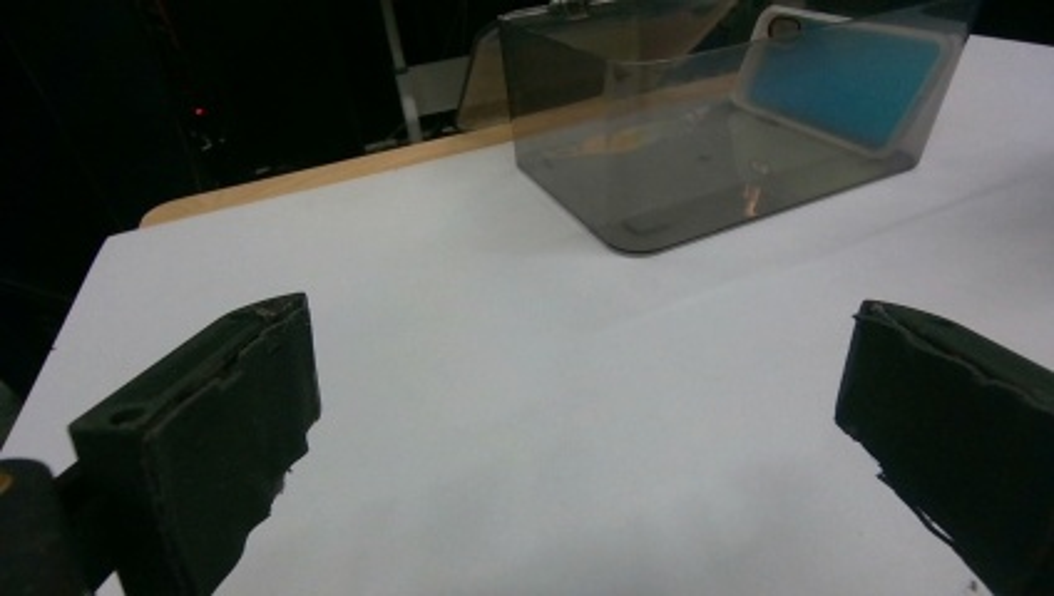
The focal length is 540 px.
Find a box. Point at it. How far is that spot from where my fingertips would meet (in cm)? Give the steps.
Where the fingertips would meet: pixel (573, 334), depth ≈ 11.4 cm
Box: pixel (707, 112), depth ≈ 25.0 cm
Ahead = object depth - fingertip depth = 25.0 - 11.4 = 13.6 cm
Right of the fingertips ≈ 7.4 cm
Down from the fingertips ≈ -9.4 cm
Straight-line distance = √(ahead² + right² + down²) = √(13.6² + 7.4² + (-9.4)²) = 18.1 cm
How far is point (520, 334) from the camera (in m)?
0.247
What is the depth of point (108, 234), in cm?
113.7
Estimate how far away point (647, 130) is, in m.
0.245
